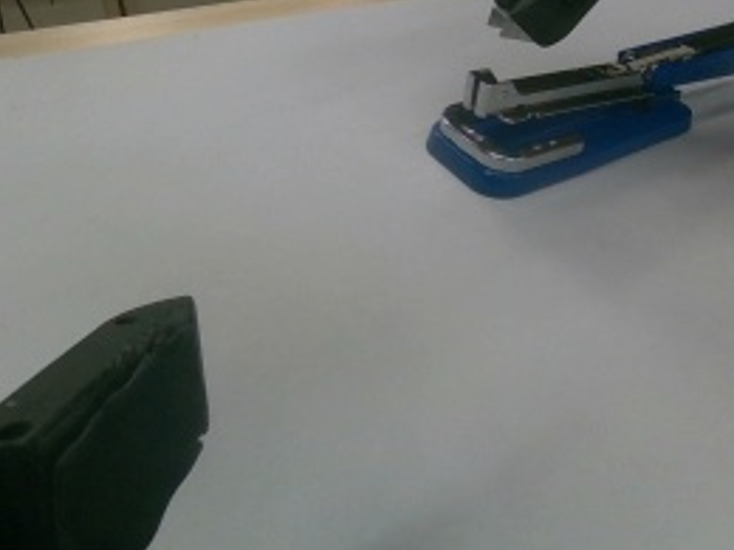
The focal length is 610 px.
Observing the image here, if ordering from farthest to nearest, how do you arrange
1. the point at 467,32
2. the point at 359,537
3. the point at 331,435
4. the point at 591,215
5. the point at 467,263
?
the point at 467,32 → the point at 591,215 → the point at 467,263 → the point at 331,435 → the point at 359,537

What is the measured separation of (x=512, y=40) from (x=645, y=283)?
219 mm

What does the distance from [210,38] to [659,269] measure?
0.278 meters

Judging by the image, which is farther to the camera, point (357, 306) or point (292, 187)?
point (292, 187)

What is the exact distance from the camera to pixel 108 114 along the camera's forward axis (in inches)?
11.60

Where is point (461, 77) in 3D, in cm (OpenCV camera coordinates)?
(5.3, -10.9, 33.5)

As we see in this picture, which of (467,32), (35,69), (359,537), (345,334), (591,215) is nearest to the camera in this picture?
(359,537)

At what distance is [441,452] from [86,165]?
0.193 m

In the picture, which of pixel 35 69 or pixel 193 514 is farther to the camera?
pixel 35 69

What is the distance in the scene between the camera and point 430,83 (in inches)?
13.02

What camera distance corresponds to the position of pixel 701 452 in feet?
0.532

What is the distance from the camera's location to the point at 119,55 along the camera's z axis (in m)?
0.342

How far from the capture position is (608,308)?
0.203 meters

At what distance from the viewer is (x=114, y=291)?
8.17 inches

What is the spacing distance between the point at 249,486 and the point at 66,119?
21.2 centimetres

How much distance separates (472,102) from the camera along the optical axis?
24.8 centimetres

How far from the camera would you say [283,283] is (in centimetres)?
21.1

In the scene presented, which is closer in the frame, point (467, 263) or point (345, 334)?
point (345, 334)

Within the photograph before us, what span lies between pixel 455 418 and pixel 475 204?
0.344 feet

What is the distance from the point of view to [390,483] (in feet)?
0.514

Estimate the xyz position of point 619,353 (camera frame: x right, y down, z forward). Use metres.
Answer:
(0.081, 0.025, 0.188)

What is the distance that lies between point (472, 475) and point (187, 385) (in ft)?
0.316

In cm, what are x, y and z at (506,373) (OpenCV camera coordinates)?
(4.3, 3.0, 18.3)
